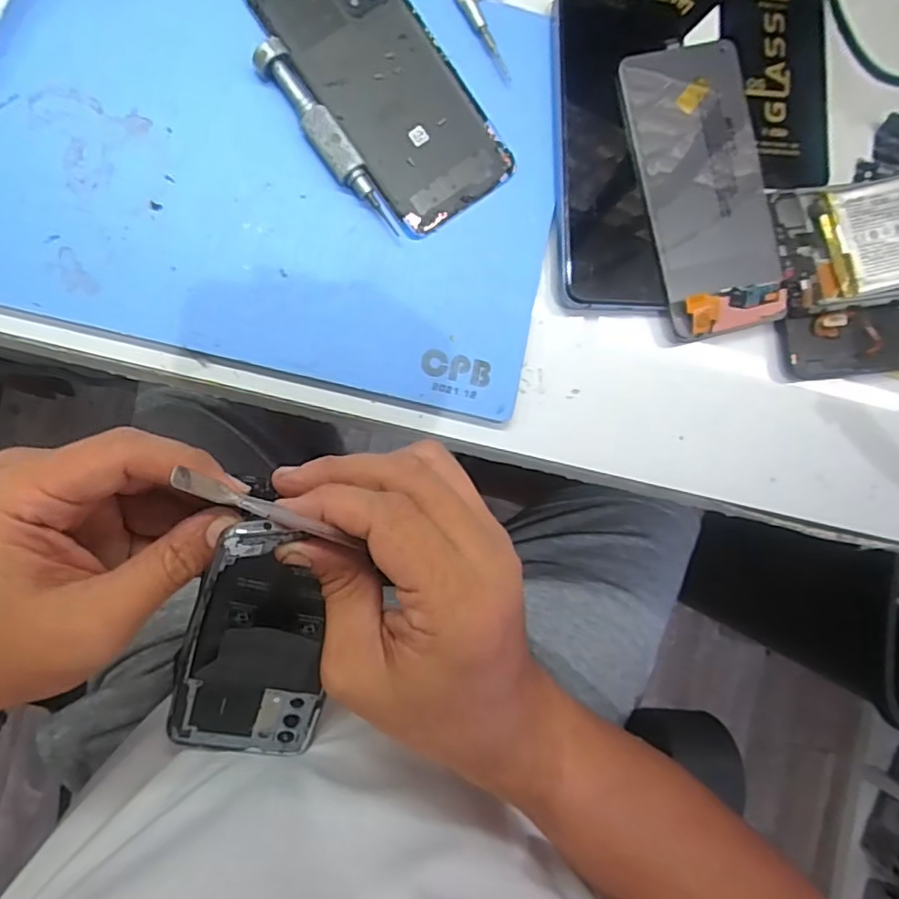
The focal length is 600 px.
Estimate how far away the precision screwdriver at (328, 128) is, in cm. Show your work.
Edges: (260, 43), (395, 234)
Physical size across the view ≈ 11.7 cm
Size in the image = √((395 − 260)² + (234 − 43)²) = 234 px
Depth = focal length × physical size / size in the image = 600 × 11.7 / 234 = 30.0 cm
